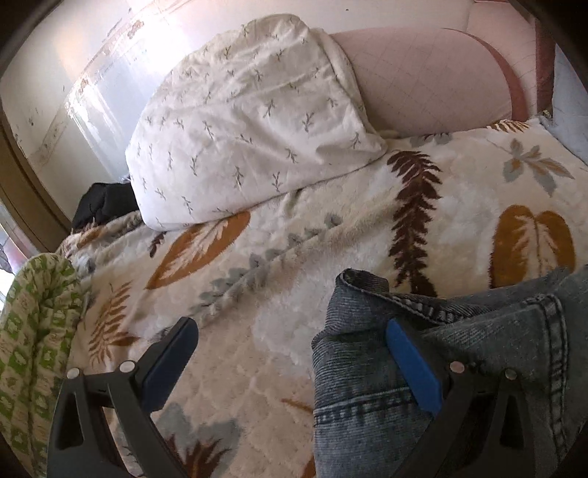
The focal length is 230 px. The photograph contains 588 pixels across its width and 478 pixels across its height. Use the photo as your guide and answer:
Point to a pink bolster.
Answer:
(433, 77)

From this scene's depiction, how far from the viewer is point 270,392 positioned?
12.8 centimetres

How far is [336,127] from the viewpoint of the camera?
0.21 m

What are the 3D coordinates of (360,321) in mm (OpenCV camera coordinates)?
(34, 33, 103)

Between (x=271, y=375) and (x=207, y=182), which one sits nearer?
(x=271, y=375)

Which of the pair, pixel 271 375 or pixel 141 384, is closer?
pixel 141 384

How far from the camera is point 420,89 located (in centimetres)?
23.6

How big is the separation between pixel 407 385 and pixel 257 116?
267 mm

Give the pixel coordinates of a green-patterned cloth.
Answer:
[33,349]

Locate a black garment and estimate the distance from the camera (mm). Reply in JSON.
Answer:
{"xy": [103, 205], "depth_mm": 364}

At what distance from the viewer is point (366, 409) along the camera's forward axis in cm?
7.1

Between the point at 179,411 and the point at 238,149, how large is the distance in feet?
0.88

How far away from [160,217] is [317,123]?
0.25 metres

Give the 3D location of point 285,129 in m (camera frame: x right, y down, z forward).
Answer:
(-0.005, -0.134, 0.220)

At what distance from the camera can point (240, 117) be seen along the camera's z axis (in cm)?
21.8

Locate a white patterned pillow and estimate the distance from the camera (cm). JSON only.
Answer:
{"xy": [249, 121], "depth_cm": 22.0}

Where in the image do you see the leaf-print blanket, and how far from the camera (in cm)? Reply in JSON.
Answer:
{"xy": [294, 294], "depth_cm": 17.1}

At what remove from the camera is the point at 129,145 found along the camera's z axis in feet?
0.99

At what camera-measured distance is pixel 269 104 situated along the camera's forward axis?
21.3 centimetres

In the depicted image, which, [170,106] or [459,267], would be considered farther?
[170,106]

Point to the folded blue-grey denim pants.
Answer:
[490,340]

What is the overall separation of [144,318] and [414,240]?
0.28 meters

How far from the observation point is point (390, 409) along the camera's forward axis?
6.8 cm
